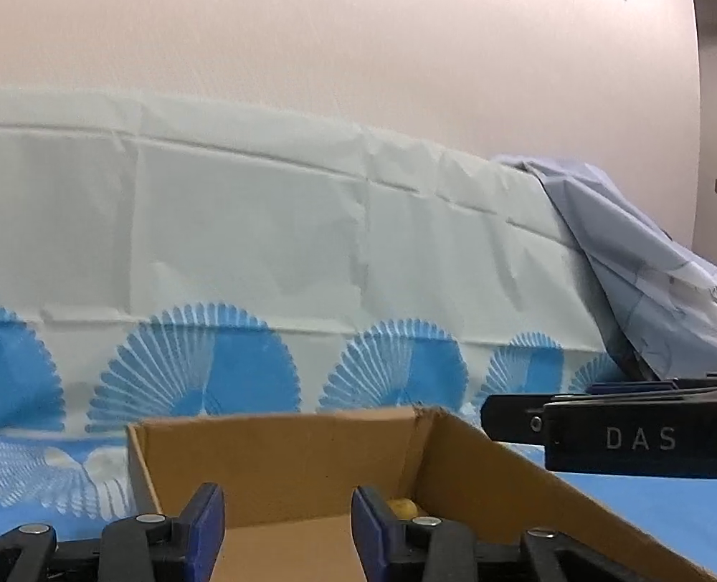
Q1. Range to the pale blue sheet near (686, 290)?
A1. 36.5 inches

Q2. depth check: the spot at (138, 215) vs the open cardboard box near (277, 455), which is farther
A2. The spot at (138, 215)

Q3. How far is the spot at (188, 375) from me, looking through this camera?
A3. 23.5 inches

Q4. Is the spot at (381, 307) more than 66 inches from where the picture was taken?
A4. No

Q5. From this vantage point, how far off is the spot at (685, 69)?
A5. 67.4 inches

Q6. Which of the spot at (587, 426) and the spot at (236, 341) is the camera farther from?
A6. The spot at (236, 341)

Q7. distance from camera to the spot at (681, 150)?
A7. 67.4 inches

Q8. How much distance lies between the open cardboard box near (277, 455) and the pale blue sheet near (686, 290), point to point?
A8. 35.5 inches

